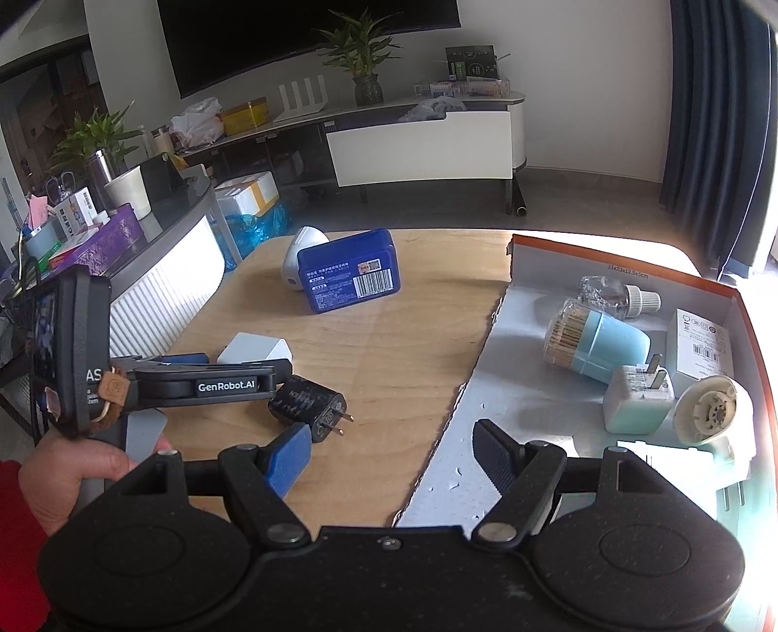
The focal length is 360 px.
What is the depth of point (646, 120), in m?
1.046
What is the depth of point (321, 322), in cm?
34.0
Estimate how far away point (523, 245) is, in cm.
30.7
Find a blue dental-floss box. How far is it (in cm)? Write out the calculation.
Pixel: (355, 268)
Edges: (302, 283), (396, 257)
Apparent span = √((396 - 302)² + (283 - 257)²) = 98 px
True span ≈ 8.9 cm
Depth = focal length · true span / apparent span = 360 · 8.9 / 98 = 32.7 cm
